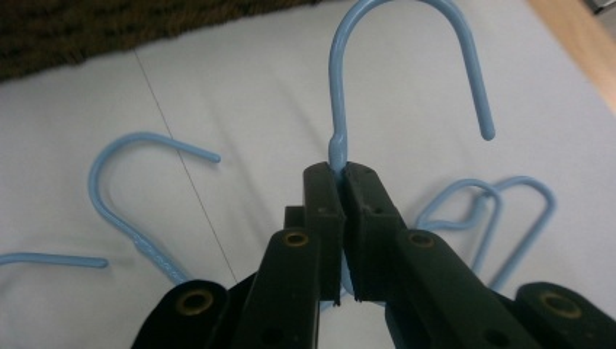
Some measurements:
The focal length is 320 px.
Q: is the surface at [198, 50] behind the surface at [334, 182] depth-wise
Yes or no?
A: Yes.
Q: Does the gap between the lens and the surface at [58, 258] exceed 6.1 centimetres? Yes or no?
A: Yes.
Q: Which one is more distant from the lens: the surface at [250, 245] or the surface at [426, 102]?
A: I think the surface at [426, 102].
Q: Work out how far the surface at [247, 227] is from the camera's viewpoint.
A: Maybe 16.7 centimetres.
